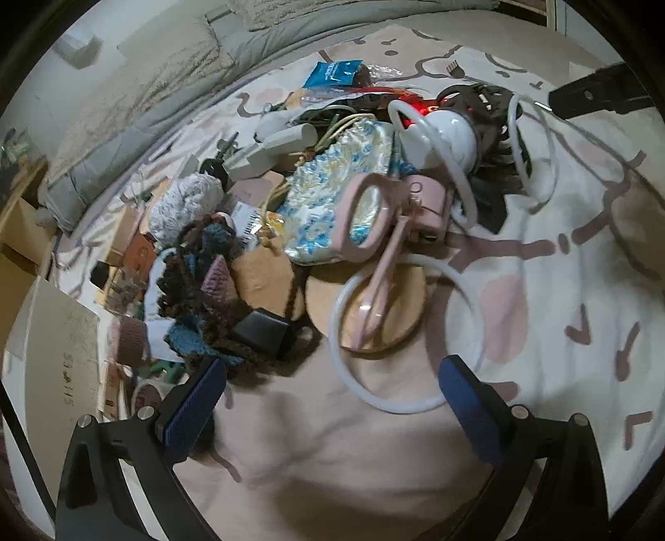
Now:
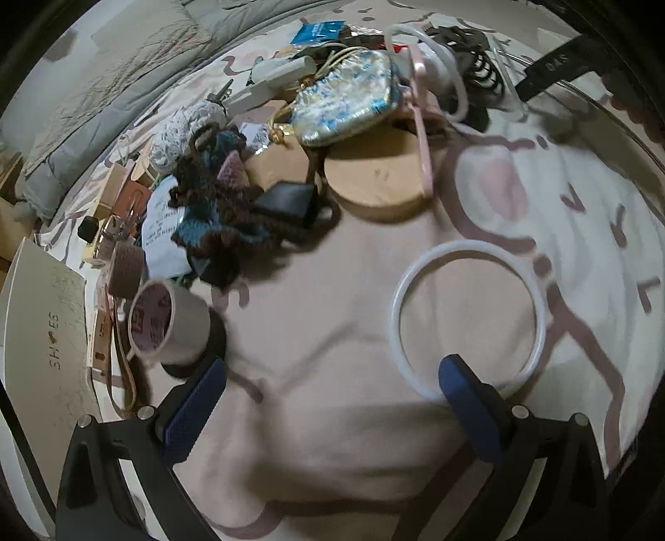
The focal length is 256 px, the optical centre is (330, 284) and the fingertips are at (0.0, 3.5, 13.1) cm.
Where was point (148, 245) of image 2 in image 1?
[149, 321]
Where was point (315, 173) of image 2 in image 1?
[297, 291]
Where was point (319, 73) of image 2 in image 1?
[320, 144]
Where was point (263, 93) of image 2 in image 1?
[262, 162]
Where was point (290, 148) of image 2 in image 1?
[277, 254]
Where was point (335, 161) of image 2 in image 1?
[318, 281]
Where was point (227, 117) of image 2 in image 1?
[225, 187]
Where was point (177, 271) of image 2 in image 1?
[173, 359]
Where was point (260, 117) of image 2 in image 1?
[257, 194]
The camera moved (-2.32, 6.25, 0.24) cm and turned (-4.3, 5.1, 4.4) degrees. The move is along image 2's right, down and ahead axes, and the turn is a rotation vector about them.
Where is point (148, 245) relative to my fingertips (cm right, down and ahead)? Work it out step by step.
Same point in image 1: (149, 321)
Lens distortion: too large to triangulate
Estimated depth: about 16.4 cm
Right of the camera: about -14.5 cm
Down from the camera: about -3.1 cm
From the fingertips = (right, down, depth) - fingertips = (-14.5, -3.1, 16.4) - (0.0, 3.5, 13.1) = (-14.5, -6.6, 3.3) cm
Between the fingers? no
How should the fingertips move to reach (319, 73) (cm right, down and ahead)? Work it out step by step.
Same point in image 1: (320, 144)
Lens distortion: too large to triangulate
Estimated depth: about 16.3 cm
Right of the camera: about -0.9 cm
Down from the camera: about -18.0 cm
From the fingertips = (right, down, depth) - fingertips = (-0.9, -18.0, 16.3) - (0.0, 3.5, 13.1) = (-0.9, -21.5, 3.2) cm
Between the fingers? no
